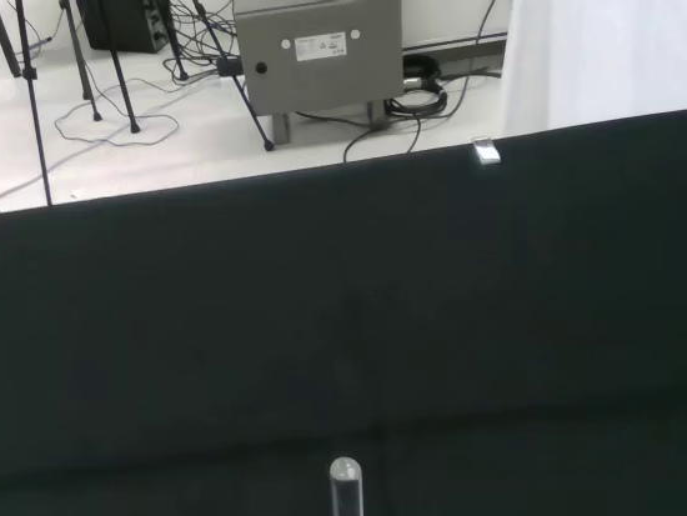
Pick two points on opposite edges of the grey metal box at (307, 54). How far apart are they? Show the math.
Physical size ≈ 43.4 cm
Edges: (243, 57), (401, 52)
Size in pixels = √((401 - 243)² + (57 - 52)²) = 158 px
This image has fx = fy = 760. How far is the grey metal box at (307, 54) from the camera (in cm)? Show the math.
Depth = focal length × physical size / size in pixels = 760 × 43.4 / 158 = 208.8 cm
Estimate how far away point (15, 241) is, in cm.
73.5
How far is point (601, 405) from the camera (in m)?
0.501
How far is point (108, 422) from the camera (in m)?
0.544
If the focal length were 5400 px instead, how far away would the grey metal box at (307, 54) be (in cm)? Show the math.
Depth = focal length × physical size / size in pixels = 5400 × 43.4 / 158 = 1483.3 cm
